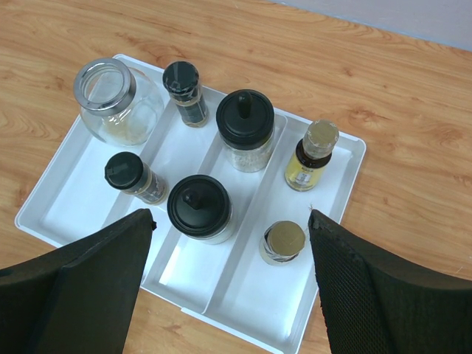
**Question:** In order to align with the white divided tray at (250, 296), should the arm translate left or right?
**Answer:** Right.

**Question:** How far away from the viewer does the white divided tray sit, in cm?
**Answer:** Approximately 39.0 cm.

